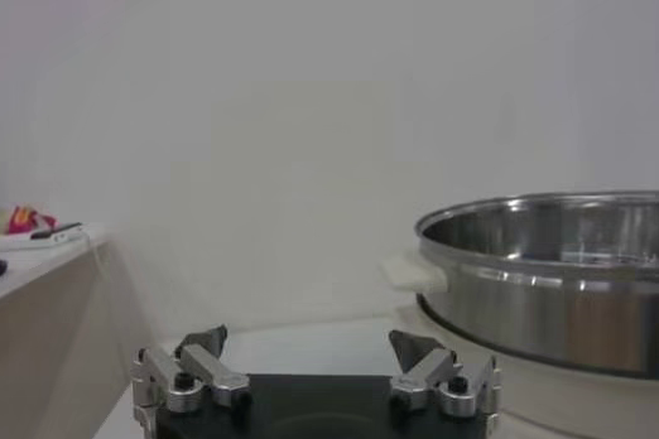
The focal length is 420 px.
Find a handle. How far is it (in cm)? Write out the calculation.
Pixel: (413, 274)
Edges: (384, 273), (443, 273)
Apparent size = 443 - 384 = 59 px
Physical size ≈ 5.2 cm
Depth = focal length · physical size / apparent size = 420 · 5.2 / 59 = 37.0 cm
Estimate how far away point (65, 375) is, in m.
0.793
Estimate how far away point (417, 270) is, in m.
0.367
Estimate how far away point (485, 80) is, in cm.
62.8
